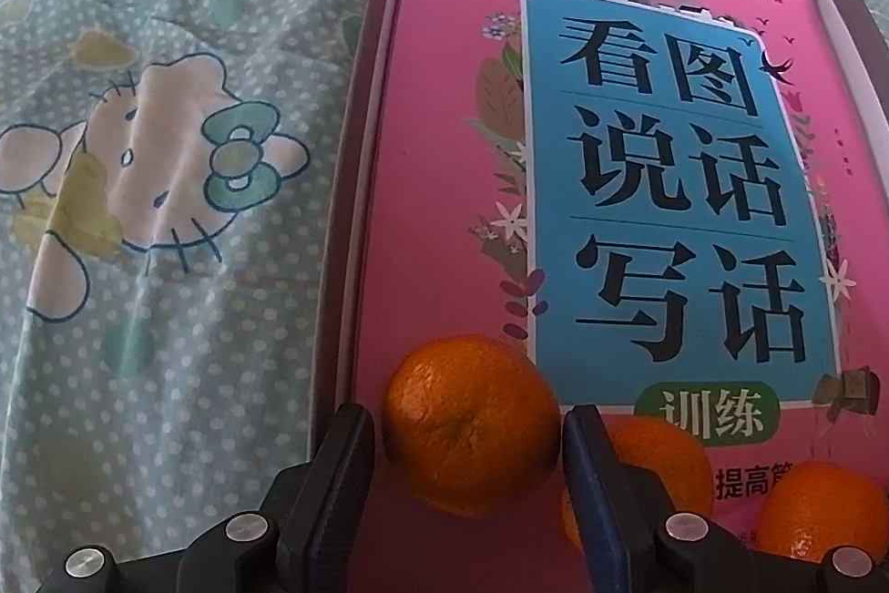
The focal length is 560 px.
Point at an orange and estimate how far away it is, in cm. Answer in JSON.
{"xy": [472, 418], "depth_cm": 10.7}
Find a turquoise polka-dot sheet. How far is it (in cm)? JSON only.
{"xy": [46, 192], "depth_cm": 14.6}
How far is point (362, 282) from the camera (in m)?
0.155
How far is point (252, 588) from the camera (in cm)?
6.7
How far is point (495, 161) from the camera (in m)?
0.173
